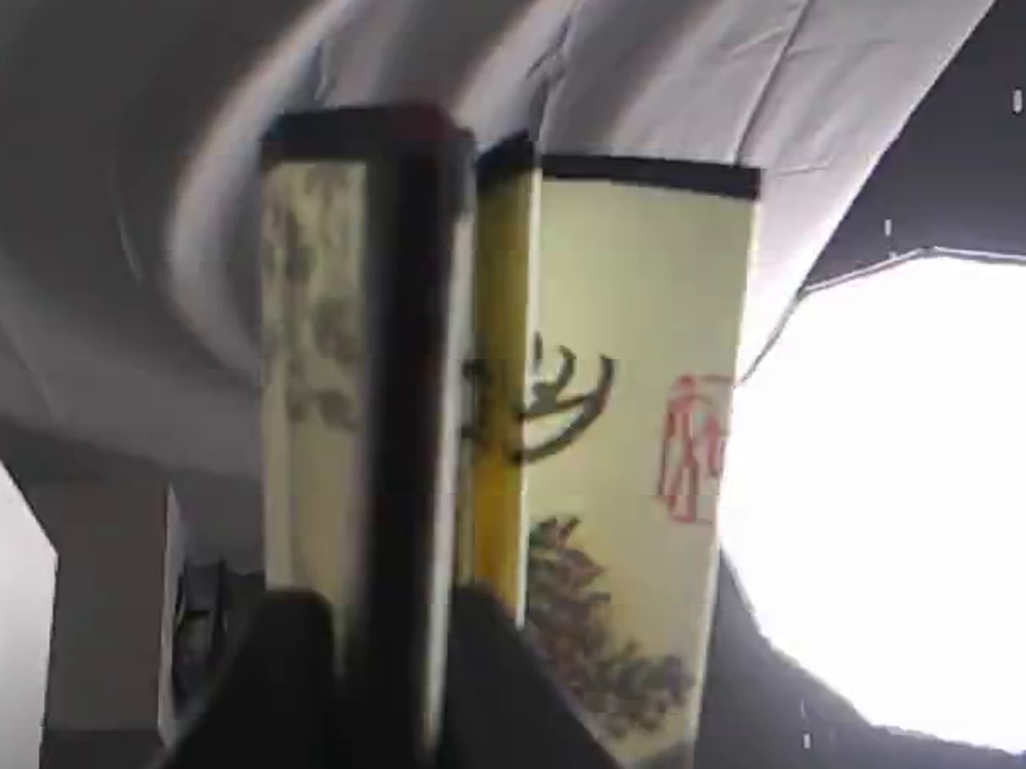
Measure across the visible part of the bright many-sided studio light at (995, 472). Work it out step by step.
Physical size: about 90.6 cm
Opposite edges: (966, 742), (1018, 262)
Size in the image = sqrt((1018 - 966)^2 + (742 - 262)^2) = 483 px
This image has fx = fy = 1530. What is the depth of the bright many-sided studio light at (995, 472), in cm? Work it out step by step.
Depth = focal length * physical size / size in the image = 1530 * 90.6 / 483 = 287.0 cm
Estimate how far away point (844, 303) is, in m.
2.921
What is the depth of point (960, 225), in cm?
391.9
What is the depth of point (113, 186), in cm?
183.8
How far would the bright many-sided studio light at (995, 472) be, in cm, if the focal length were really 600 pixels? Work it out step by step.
Depth = focal length * physical size / size in the image = 600 * 90.6 / 483 = 112.5 cm
